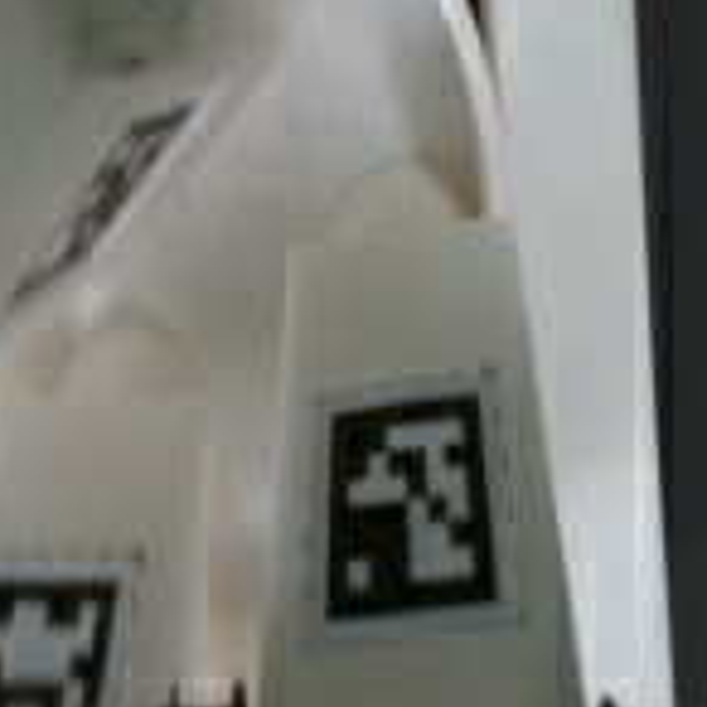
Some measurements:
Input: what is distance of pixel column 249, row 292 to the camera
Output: Roughly 5.9 inches.
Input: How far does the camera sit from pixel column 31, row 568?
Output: Pixel column 31, row 568 sits about 4.4 inches away.
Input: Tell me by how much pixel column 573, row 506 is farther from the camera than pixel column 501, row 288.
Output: Roughly 1.8 inches.
